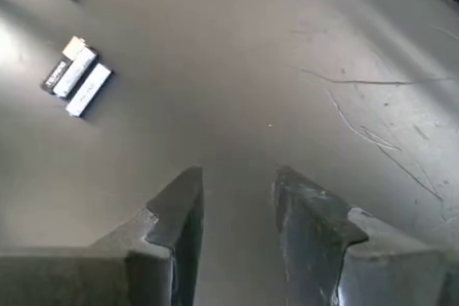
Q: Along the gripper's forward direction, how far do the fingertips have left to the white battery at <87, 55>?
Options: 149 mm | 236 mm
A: 149 mm
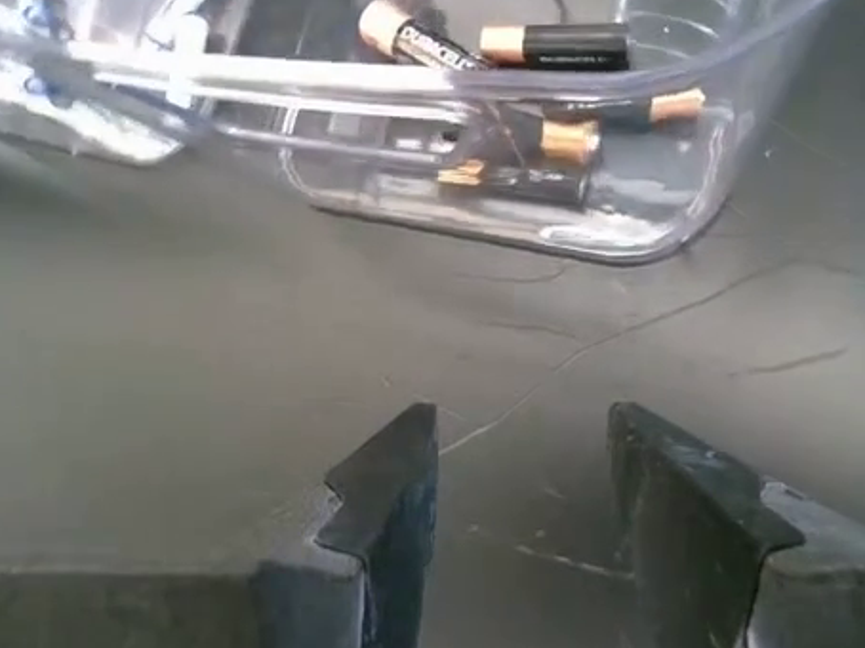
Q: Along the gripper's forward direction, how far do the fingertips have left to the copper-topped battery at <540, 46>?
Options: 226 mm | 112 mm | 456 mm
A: 112 mm
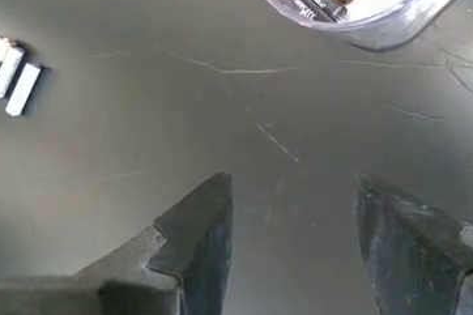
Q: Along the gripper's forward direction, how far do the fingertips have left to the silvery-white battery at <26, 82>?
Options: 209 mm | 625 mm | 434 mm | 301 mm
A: 209 mm
